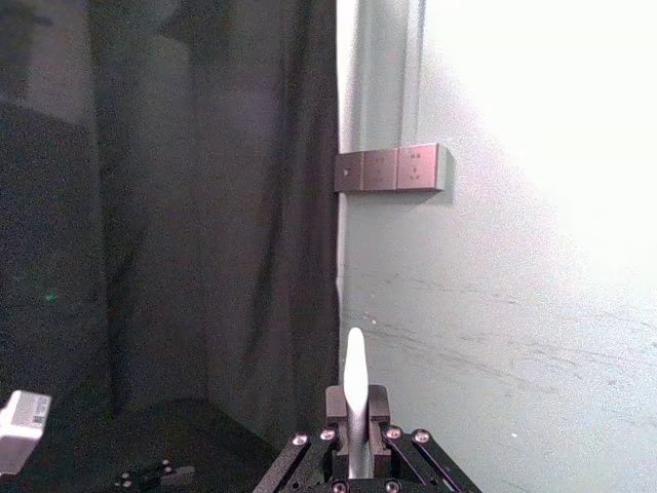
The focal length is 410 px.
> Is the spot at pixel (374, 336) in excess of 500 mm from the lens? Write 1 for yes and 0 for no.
1
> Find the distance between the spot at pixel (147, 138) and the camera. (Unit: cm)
approximately 77.4 cm
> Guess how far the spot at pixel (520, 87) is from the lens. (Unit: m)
approximately 0.699 m
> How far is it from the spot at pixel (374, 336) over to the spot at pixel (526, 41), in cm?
approximately 65.6 cm
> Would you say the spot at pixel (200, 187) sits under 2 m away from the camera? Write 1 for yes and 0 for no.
1
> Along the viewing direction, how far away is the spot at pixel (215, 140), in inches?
approximately 33.2 in
